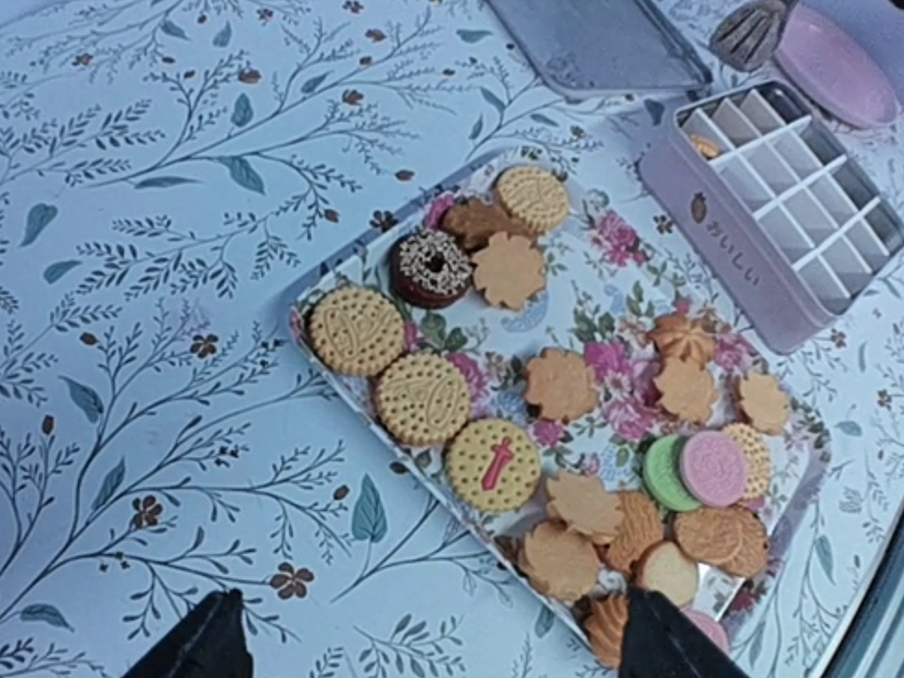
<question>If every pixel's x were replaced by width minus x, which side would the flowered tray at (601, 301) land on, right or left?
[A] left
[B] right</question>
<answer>[A] left</answer>
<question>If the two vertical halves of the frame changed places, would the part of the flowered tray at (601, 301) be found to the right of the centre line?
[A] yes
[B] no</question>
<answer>[B] no</answer>
